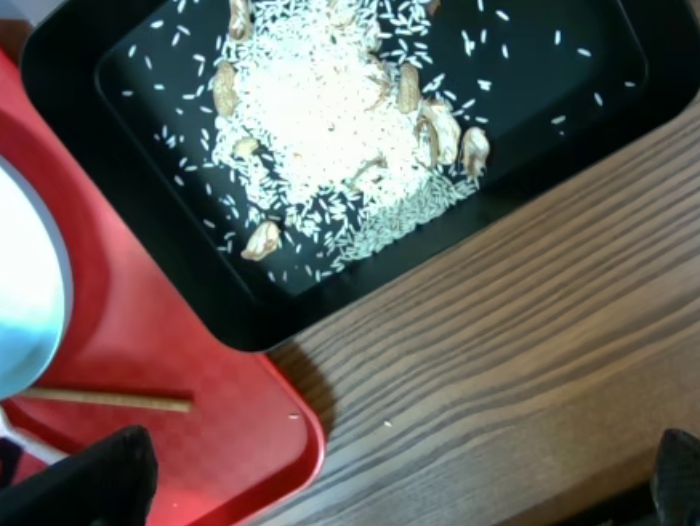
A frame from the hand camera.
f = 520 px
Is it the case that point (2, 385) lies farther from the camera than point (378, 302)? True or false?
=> True
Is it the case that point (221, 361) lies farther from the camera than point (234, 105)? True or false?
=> True
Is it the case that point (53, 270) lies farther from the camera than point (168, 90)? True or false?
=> True
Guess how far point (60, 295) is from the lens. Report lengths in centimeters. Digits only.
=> 32.2
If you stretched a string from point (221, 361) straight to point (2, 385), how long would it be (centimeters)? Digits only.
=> 14.9
